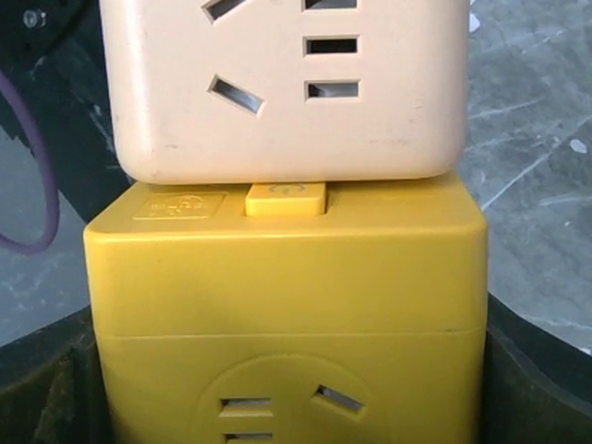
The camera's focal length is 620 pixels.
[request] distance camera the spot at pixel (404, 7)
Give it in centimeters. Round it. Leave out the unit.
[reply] 8
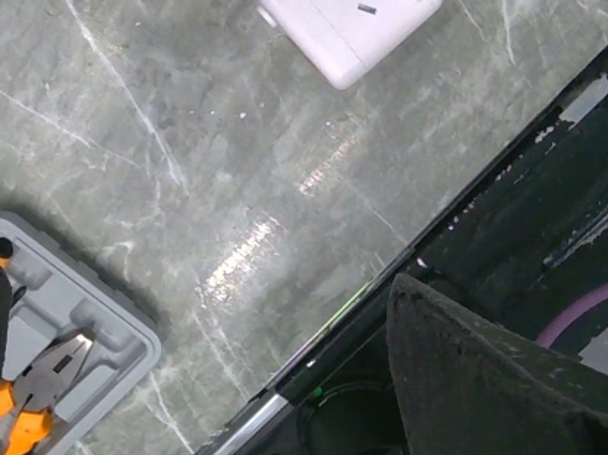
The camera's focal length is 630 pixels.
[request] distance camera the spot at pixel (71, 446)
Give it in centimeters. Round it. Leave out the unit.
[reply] 35
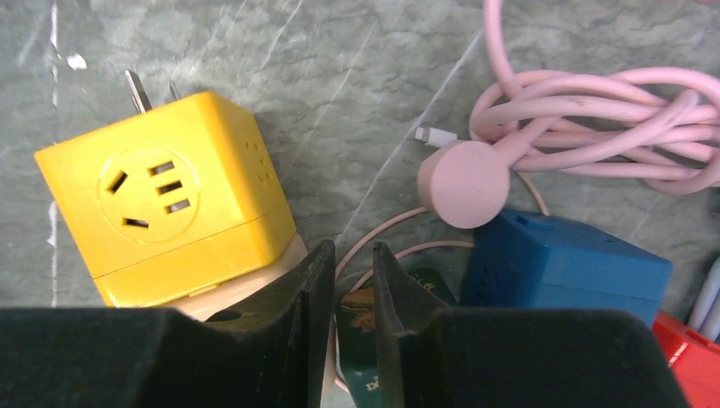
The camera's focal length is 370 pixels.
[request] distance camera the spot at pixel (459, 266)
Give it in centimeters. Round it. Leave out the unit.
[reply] 20
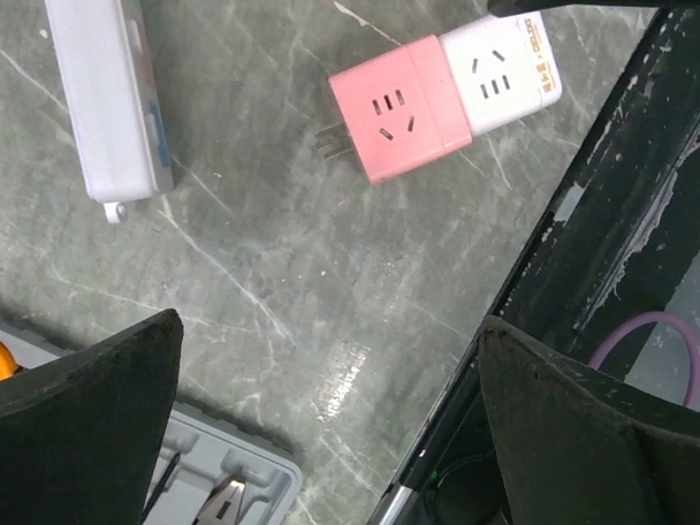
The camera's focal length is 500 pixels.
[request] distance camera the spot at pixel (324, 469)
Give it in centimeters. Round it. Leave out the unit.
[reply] 35
